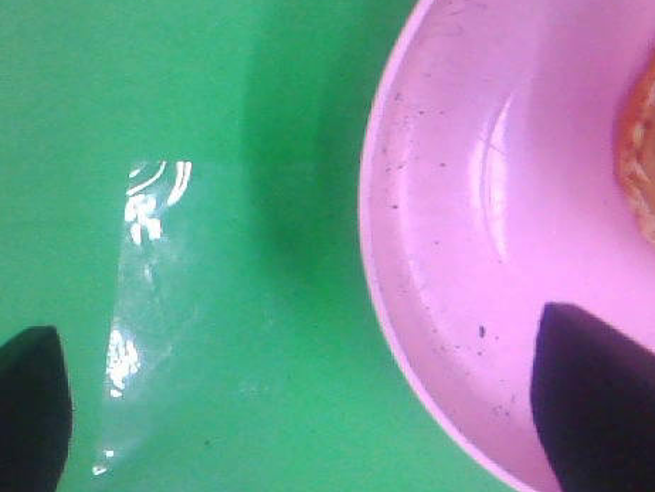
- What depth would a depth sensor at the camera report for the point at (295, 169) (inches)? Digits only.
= 9.3
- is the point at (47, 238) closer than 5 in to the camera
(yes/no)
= No.
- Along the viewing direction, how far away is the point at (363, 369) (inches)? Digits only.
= 9.8
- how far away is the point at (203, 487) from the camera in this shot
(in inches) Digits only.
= 10.0
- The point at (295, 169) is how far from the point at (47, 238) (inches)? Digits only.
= 3.4
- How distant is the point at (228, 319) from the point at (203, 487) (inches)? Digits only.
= 2.3
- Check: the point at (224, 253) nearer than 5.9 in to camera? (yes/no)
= No.
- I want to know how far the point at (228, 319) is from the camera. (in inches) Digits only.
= 9.6
